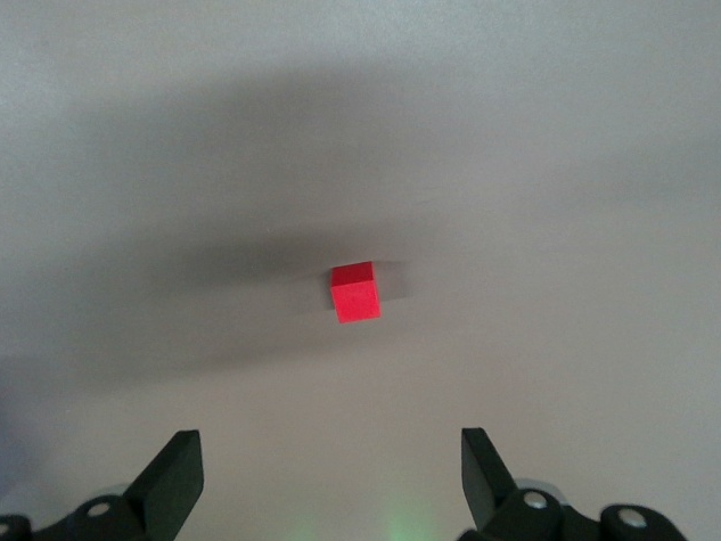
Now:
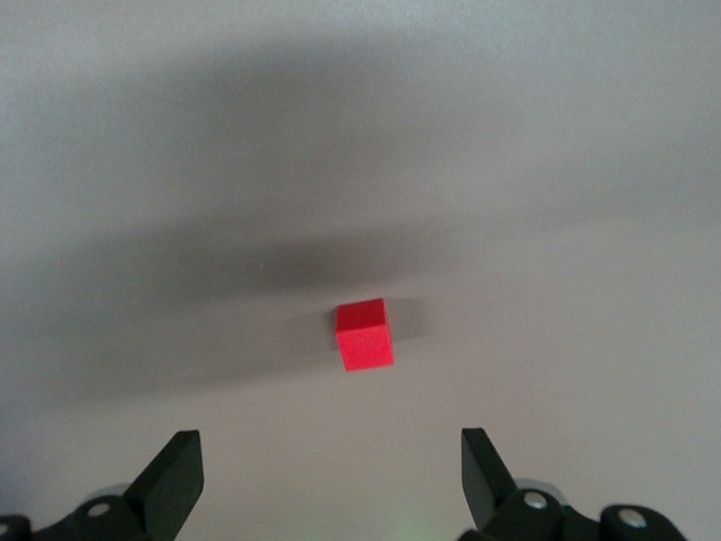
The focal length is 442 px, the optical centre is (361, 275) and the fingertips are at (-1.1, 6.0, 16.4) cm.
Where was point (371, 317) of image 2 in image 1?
[362, 274]
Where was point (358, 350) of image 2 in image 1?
[349, 302]
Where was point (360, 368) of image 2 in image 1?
[351, 320]
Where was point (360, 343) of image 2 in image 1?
[351, 296]
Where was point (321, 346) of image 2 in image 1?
[317, 305]
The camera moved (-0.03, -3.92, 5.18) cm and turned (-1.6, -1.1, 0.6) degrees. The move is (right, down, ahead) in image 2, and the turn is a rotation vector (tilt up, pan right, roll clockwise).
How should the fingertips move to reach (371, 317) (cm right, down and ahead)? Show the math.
Same point in image 1: (362, 274)
Lens distortion: small
With the camera's turn undone = (362, 274) rotated by (1.6, 1.1, -0.6) degrees = (370, 262)
Shift in y = 262 - 317 = -55 px
Pixels from centre = 262 - 275 = -13 px
Depth = (focal length × move down - pixels from centre × move ahead) / shift = (442 × (-3.92) - (-13) × 5.18) / (-55) = (-1732.64 - (-67.34)) / (-55) = -1665.3 / (-55) = 30.3 cm
Right of the camera = (x - centre x) × depth / focal length = (371 - 361) × 30.3 / 442 = 0.7 cm
Down from the camera = (y - centre y) × depth / focal length = (317 - 275) × 30.3 / 442 = 2.9 cm
From the fingertips = (right, down, depth) - fingertips = (0.7, 2.9, 30.3) - (-1.1, 6.0, 16.4) = (1.8, -3.1, 13.9) cm
Between the fingers? no
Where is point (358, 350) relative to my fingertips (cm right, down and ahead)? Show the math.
Same point in image 1: (349, 302)
Lens distortion: small
With the camera's turn undone = (349, 302) rotated by (1.6, 1.1, -0.6) degrees = (358, 290)
Shift in y = 290 - 350 = -60 px
Pixels from centre = 290 - 275 = 15 px
Depth = (focal length × move down - pixels from centre × move ahead) / shift = (442 × (-3.92) - 15 × 5.18) / (-60) = (-1732.64 - 77.7) / (-60) = -1810.34 / (-60) = 30.2 cm
Right of the camera = (x - centre x) × depth / focal length = (358 - 361) × 30.2 / 442 = -0.2 cm
Down from the camera = (y - centre y) × depth / focal length = (350 - 275) × 30.2 / 442 = 5.1 cm
From the fingertips = (right, down, depth) - fingertips = (-0.2, 5.1, 30.2) - (-1.1, 6.0, 16.4) = (0.9, -0.9, 13.8) cm
Between the fingers? no
